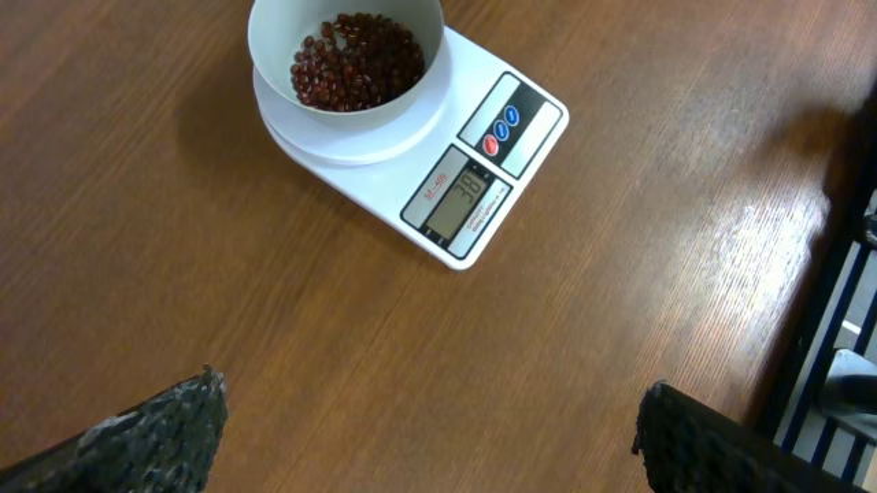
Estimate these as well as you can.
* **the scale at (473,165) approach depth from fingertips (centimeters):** 25
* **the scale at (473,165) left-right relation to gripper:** right
